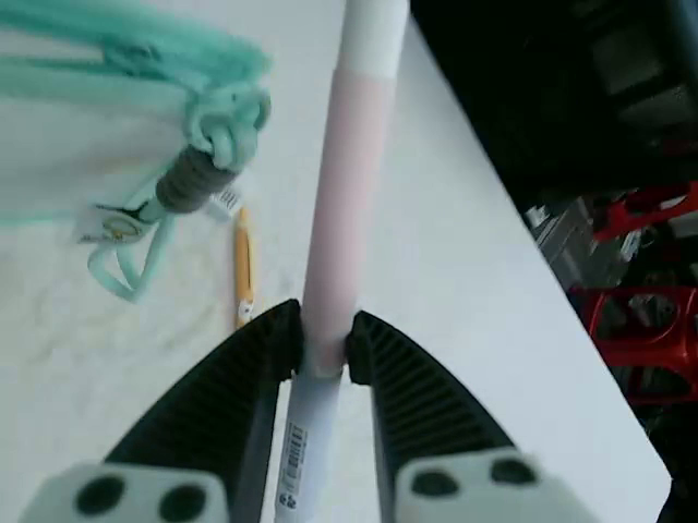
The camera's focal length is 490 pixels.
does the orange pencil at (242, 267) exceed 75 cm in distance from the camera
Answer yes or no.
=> no
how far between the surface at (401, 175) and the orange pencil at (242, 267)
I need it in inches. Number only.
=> 6.7
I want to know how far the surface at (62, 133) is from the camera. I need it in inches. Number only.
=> 11.7
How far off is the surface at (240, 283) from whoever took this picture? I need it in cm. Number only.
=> 33.2
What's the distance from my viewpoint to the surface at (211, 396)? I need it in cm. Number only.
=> 9.7
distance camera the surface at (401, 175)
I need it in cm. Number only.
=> 43.0
